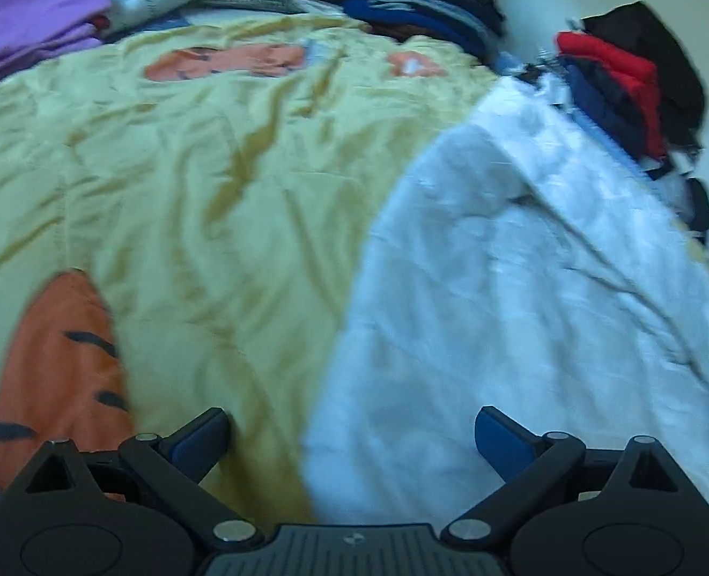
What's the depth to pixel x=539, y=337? 22.1 cm
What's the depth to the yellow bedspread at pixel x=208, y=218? 20.6 cm
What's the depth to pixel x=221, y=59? 35.8 cm
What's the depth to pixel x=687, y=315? 30.0 cm
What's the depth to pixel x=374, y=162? 29.6 cm
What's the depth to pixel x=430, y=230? 22.5 cm
